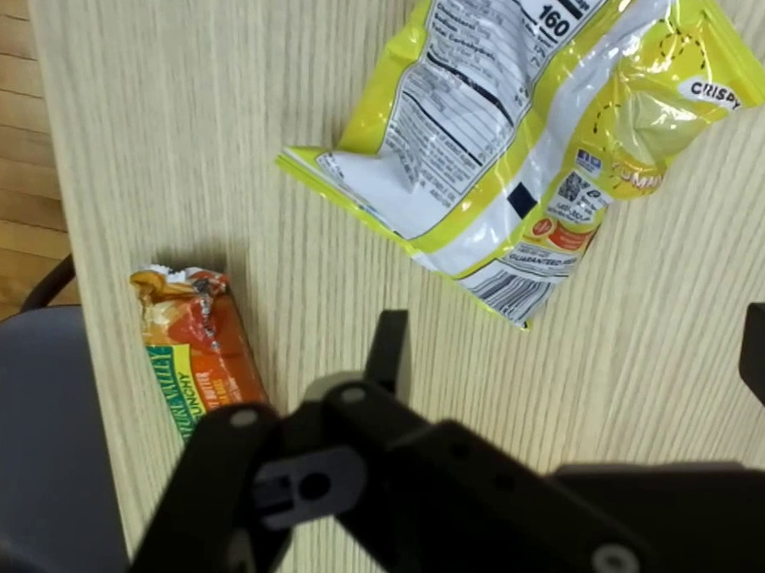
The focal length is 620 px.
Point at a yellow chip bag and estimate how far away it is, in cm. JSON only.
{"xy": [562, 68], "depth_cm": 21.2}
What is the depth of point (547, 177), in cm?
21.1
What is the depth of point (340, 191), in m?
0.241
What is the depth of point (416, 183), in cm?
22.0
